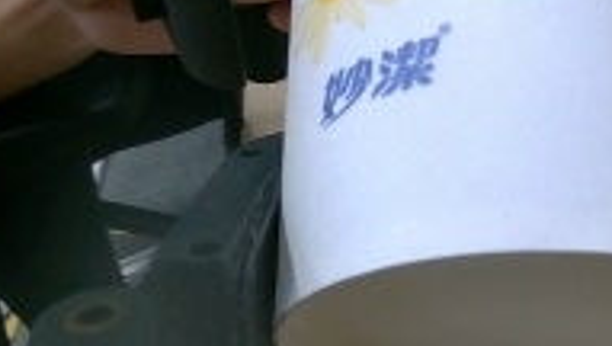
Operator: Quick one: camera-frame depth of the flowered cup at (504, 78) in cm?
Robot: 5.6
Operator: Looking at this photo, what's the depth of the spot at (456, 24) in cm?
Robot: 5.9
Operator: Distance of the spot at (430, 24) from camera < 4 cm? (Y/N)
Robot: N
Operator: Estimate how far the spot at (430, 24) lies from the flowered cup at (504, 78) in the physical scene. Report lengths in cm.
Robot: 0.9
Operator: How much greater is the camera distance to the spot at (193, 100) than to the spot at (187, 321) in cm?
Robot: 143.4
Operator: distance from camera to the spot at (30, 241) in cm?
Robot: 45.1
